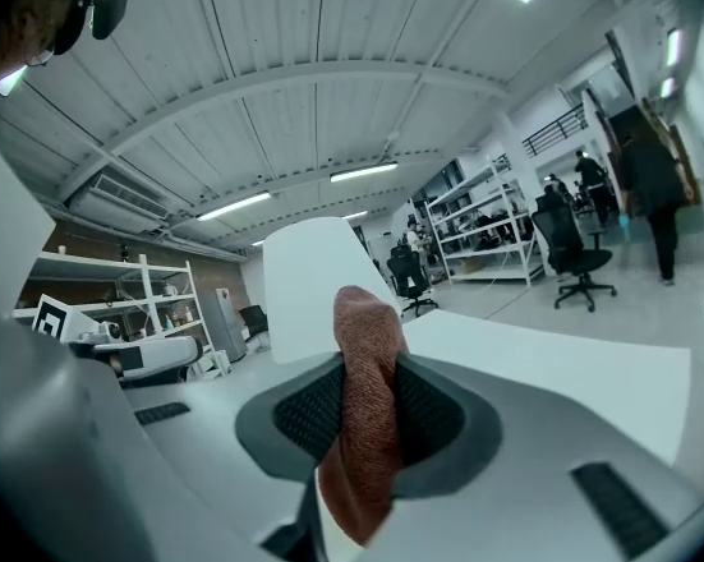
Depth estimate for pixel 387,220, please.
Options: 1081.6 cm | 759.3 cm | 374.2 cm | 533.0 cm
533.0 cm
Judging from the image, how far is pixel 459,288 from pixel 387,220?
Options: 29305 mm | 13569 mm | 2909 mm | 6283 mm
2909 mm
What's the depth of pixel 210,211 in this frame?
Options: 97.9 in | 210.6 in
97.9 in
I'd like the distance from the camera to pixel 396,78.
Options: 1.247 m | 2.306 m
1.247 m
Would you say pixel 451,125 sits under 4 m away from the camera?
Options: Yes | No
Yes
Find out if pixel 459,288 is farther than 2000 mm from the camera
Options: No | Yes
Yes
